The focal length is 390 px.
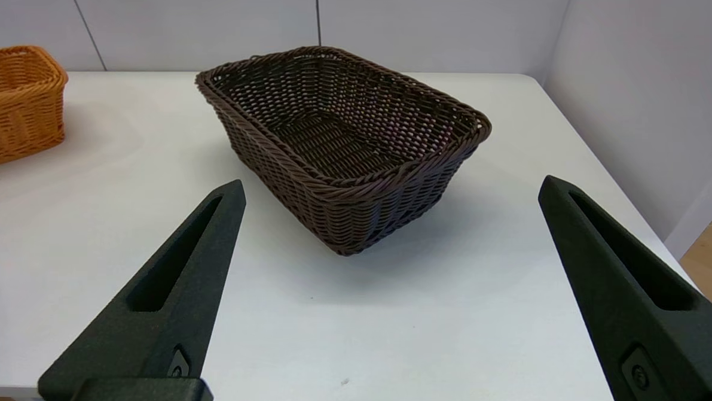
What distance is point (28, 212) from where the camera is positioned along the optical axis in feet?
1.359

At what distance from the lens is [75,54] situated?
2.310 feet

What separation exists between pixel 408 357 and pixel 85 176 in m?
0.437

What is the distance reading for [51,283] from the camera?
1.089ft

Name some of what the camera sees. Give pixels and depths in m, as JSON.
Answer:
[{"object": "orange basket", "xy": [14, 102], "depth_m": 0.455}]

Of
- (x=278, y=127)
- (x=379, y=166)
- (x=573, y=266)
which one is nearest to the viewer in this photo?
(x=573, y=266)

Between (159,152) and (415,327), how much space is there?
40.7 centimetres

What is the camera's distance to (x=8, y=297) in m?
0.321

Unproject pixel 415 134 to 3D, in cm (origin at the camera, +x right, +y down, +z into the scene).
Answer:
(6.6, -7.4, 43.3)

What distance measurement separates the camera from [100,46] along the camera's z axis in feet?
2.268

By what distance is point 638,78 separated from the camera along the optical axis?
461 mm

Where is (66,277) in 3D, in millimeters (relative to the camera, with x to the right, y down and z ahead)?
(-256, 68, 338)

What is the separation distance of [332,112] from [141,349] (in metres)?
0.495

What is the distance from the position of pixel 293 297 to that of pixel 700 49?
0.455 meters

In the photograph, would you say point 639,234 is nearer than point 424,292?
No

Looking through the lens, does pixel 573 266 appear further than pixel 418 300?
No

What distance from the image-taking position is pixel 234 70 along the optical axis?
459 mm

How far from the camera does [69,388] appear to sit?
6.0 centimetres
